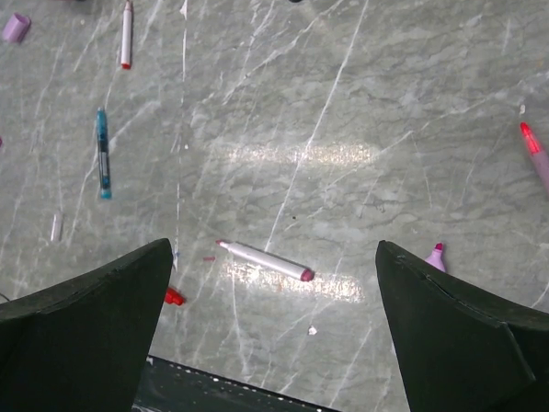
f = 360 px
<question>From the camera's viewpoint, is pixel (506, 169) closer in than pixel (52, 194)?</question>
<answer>Yes</answer>
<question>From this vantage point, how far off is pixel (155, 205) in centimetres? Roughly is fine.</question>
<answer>44 cm</answer>
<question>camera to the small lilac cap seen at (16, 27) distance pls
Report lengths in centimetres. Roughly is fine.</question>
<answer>54 cm</answer>
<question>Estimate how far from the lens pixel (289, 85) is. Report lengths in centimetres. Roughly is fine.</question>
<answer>36 cm</answer>
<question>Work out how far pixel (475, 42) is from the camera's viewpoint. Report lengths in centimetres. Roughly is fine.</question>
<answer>29 cm</answer>
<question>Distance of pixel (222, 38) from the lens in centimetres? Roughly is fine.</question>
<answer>40 cm</answer>
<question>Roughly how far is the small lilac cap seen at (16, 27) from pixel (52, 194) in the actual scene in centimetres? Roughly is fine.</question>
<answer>25 cm</answer>
